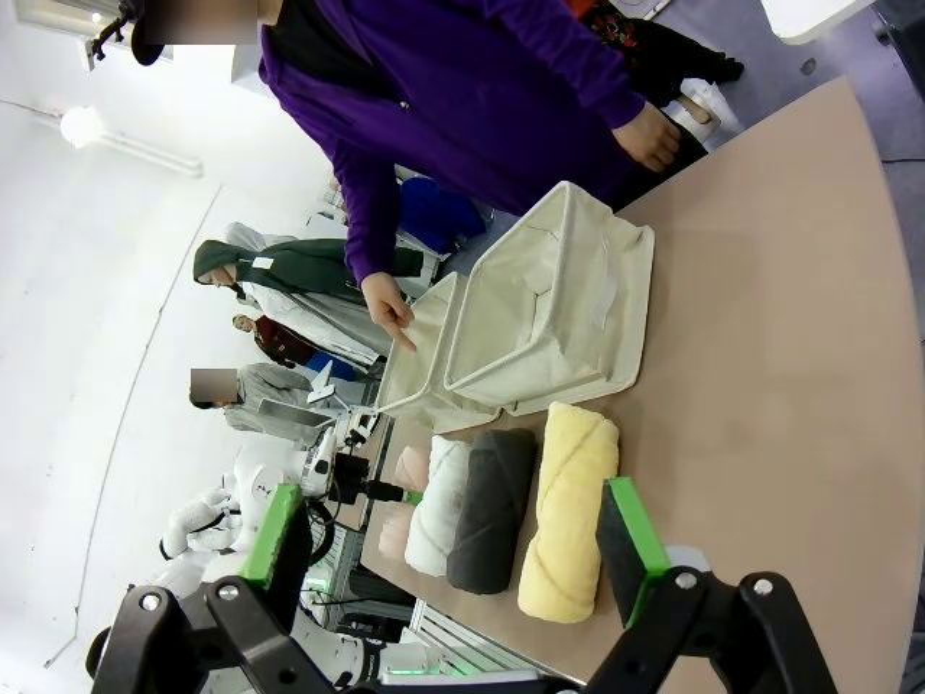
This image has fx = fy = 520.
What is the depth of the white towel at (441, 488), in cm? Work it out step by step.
Real span ≈ 20.7 cm
Edge pixels: (423, 573), (452, 442)
Span in pixels = √((452 - 423)² + (573 - 442)²) = 134 px
Distance from the camera = focal length · real span / span in pixels = 520 · 20.7 / 134 = 80.3 cm
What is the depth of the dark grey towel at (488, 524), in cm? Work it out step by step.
Real span ≈ 20.9 cm
Edge pixels: (474, 591), (509, 431)
Span in pixels = √((509 - 474)² + (591 - 431)²) = 164 px
Distance from the camera = focal length · real span / span in pixels = 520 · 20.9 / 164 = 66.3 cm
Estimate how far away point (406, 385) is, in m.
1.022
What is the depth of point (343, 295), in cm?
209.9
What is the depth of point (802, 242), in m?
0.400
